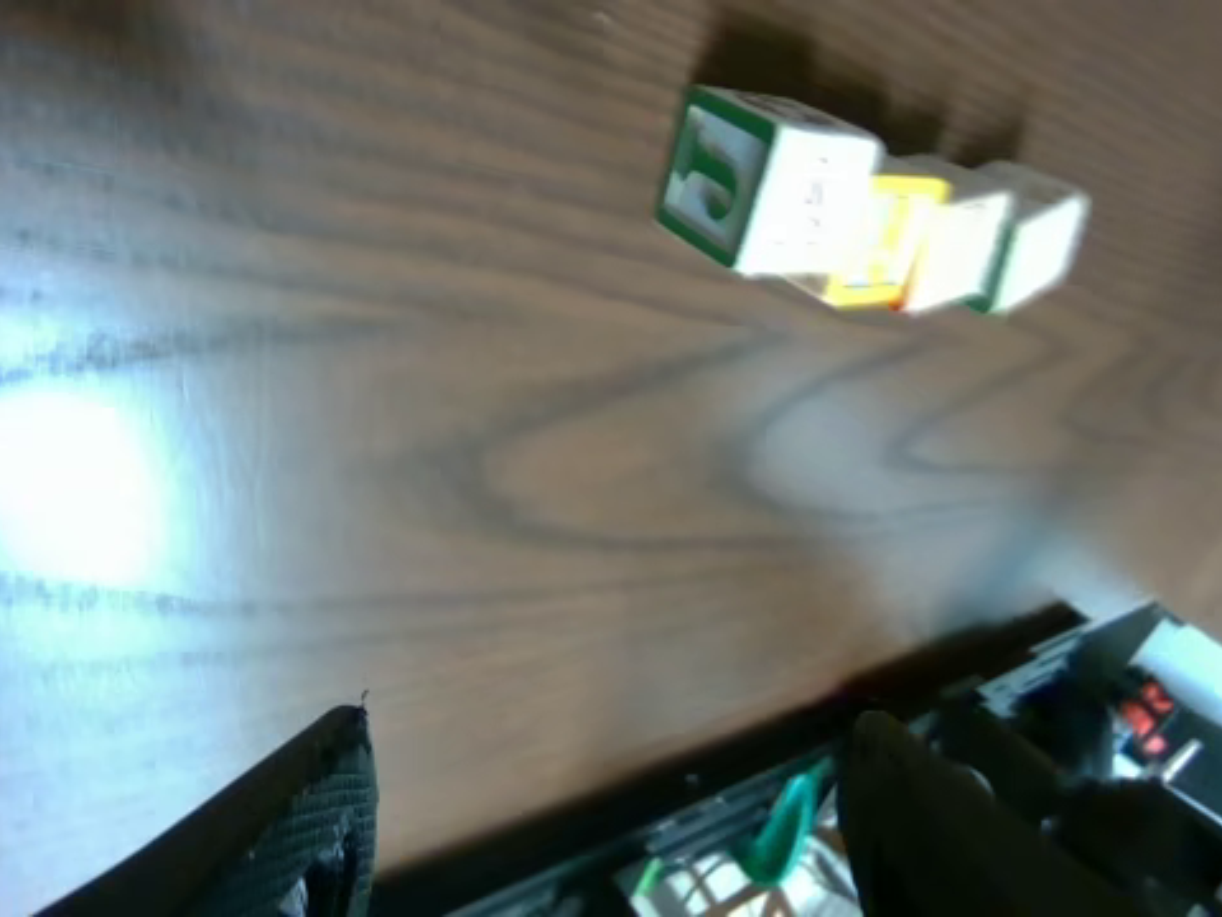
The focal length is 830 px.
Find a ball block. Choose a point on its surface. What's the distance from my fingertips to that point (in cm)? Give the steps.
Where the fingertips would meet: pixel (603, 752), depth ~ 9.5 cm
Ball block: pixel (765, 192), depth ~ 15.8 cm
Forward = object depth - fingertip depth = 15.8 - 9.5 = 6.3 cm
Right of the fingertips ~ 3.0 cm
Down from the fingertips ~ -8.5 cm
Total distance = sqrt(forward**2 + right**2 + down**2) = sqrt(6.3**2 + 3.0**2 + (-8.5)**2) = 11.0 cm
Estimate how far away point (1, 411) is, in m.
0.132
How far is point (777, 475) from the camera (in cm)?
27.9
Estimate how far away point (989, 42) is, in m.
0.220
